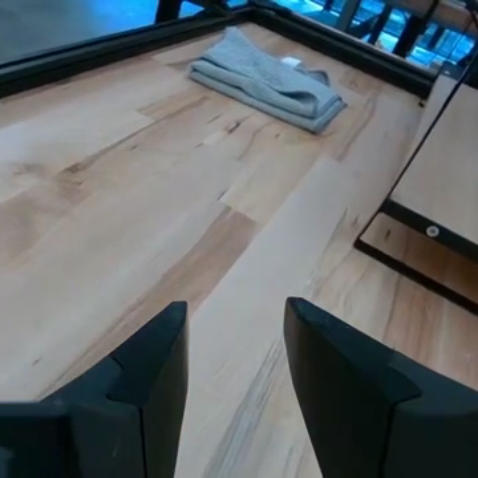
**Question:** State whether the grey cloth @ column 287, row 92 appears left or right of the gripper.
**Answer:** Right, that's it.

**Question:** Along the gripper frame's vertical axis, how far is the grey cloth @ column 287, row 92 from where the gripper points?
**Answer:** Go 2.0 inches up.

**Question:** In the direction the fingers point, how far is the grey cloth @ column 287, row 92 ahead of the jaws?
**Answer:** Approximately 15.1 inches.

